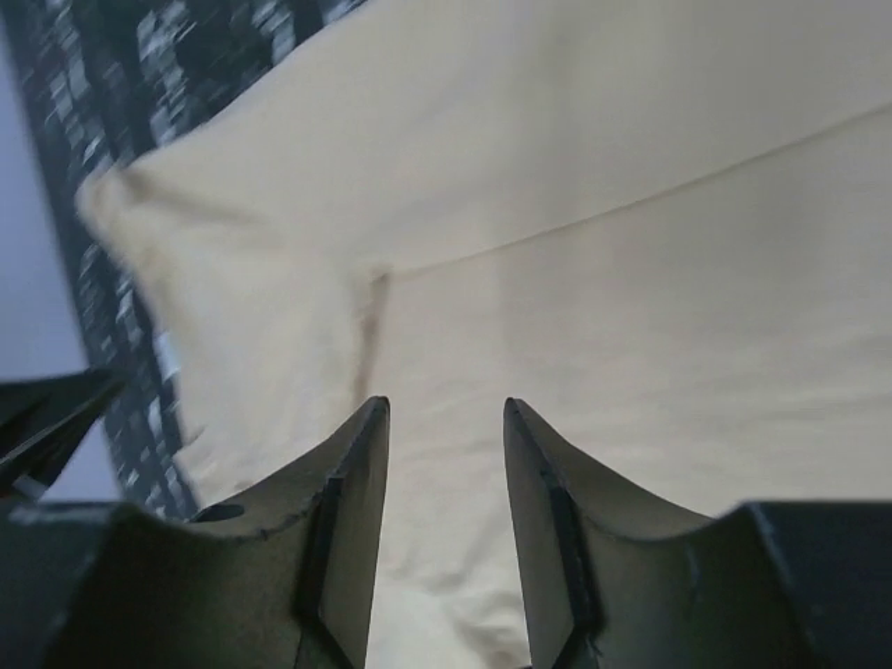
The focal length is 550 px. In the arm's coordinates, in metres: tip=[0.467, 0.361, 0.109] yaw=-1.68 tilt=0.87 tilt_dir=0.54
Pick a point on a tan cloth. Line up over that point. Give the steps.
Tan cloth: at (698, 331)
Going straight down, the gripper lands at: (579, 347)
Error right in the image ≈ 0.044 m
Error up in the image ≈ 0.012 m
Image right, in the arm's axes = (cos(yaw), sin(yaw)) = (cos(-1.68), sin(-1.68)) = (-0.109, -0.994)
Image up, in the arm's axes = (-sin(yaw), cos(yaw)) = (0.994, -0.109)
Move = error right × image right + error up × image up = 0.044 × (-0.109, -0.994) + 0.012 × (0.994, -0.109) = (0.007, -0.045) m
Target = tip + move = (0.467, 0.361) + (0.007, -0.045) = (0.474, 0.316) m
Length of the move = √(0.007² + (-0.045)²) = 0.046 m
Lined up before the move (within 0.02 m)? 0.046 ≥ 0.02, so no
